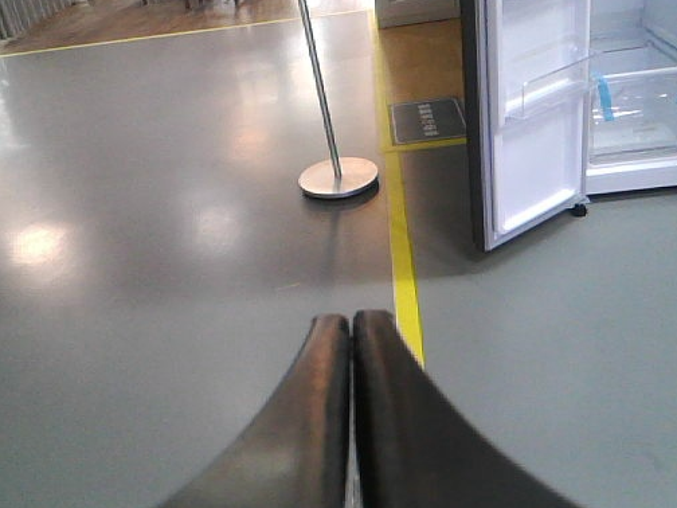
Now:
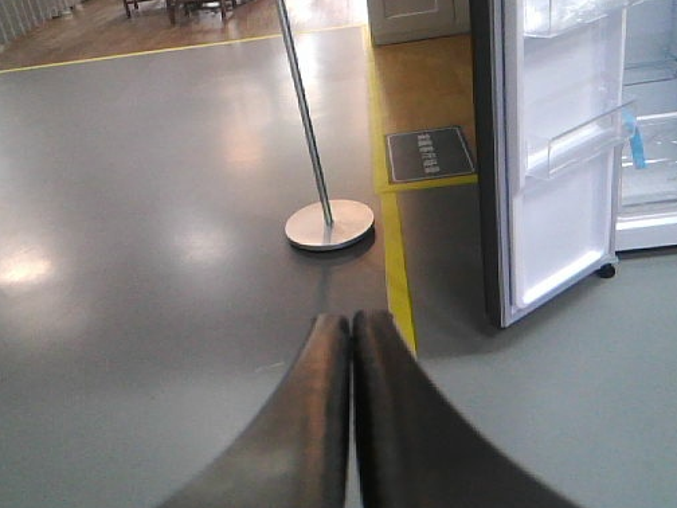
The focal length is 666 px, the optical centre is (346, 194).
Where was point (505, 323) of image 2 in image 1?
[489, 246]
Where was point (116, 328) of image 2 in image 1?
[152, 260]
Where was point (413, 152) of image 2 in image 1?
[414, 119]
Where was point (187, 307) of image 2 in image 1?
[213, 244]
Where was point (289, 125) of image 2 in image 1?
[299, 98]
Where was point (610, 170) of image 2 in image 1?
[580, 116]
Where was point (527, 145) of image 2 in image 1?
[505, 91]
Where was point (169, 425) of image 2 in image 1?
[203, 330]
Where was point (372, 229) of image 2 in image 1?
[377, 181]
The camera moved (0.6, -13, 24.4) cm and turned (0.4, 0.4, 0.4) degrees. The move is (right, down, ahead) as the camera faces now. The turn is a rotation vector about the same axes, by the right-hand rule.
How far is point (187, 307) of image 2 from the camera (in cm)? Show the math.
In image 1: (213, 244)
Lens distortion: small
Without the rotation = (213, 244) rotated by (-0.4, -0.4, -0.4) degrees = (208, 250)
Disparity in y = 250 - 307 = -57 px
Pixels from centre = 250 - 194 = 56 px
Depth = (focal length * move down - pixels from centre * move ahead) / disparity = (666 * (-13) - 56 * 24.4) / (-57) = (-8658 - 1366.4) / (-57) = -10024.4 / (-57) = 175.9 cm
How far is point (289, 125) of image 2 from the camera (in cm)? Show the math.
In image 1: (299, 98)
Lens distortion: small
Without the rotation = (299, 98) rotated by (-0.4, -0.4, -0.4) degrees = (294, 103)
Disparity in y = 103 - 125 = -22 px
Pixels from centre = 103 - 194 = -91 px
Depth = (focal length * move down - pixels from centre * move ahead) / disparity = (666 * (-13) - (-91) * 24.4) / (-22) = (-8658 - (-2220.4)) / (-22) = -6437.6 / (-22) = 292.6 cm
